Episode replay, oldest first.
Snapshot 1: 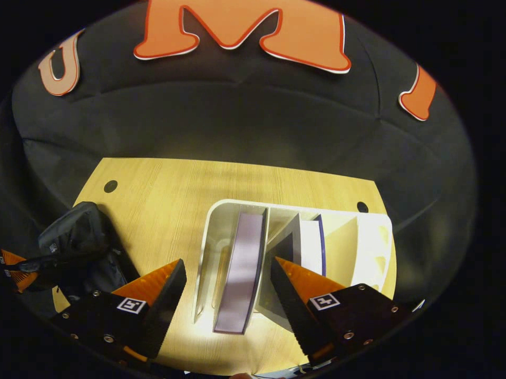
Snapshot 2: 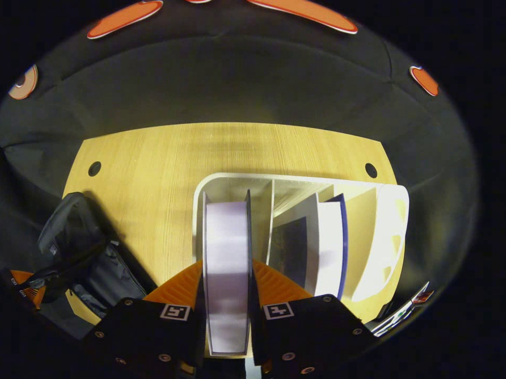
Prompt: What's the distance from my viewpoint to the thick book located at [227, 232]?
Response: 13.1cm.

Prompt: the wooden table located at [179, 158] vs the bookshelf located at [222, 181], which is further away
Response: The wooden table.

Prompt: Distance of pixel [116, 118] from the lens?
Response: 30.3cm.

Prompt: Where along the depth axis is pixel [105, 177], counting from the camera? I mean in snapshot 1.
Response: 42.4cm.

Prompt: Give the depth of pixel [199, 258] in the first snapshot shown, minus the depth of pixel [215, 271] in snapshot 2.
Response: 21.6cm.

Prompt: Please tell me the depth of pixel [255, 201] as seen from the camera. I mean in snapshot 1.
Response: 43.8cm.

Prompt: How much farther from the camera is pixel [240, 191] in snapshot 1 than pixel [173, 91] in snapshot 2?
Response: 19.1cm.

